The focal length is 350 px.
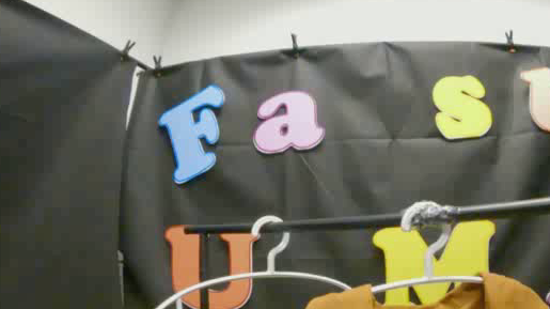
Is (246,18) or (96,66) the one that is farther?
(246,18)

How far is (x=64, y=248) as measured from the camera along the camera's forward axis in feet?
2.551

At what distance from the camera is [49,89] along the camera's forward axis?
89.0cm

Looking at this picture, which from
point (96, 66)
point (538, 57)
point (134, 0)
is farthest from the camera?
point (134, 0)

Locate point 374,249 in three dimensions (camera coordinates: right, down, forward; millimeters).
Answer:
(241, 265, 774)

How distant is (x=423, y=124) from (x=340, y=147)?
0.246m

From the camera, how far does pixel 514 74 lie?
80.9 cm

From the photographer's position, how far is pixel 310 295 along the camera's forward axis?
30.46 inches

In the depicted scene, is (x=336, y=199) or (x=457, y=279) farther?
(x=336, y=199)

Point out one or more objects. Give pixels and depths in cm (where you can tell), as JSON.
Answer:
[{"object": "black rail", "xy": [497, 209], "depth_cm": 26.0}, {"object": "white hanger", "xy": [428, 267]}]

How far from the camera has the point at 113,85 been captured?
1143mm

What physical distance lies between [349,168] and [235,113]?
413 mm

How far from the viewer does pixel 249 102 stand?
107.0cm

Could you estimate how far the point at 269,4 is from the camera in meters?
1.897

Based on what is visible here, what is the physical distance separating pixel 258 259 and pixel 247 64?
740mm

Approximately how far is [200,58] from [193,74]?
111mm

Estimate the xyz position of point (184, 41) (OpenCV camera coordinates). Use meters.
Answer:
(-0.606, -0.837, 2.042)

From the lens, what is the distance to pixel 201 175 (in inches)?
39.55
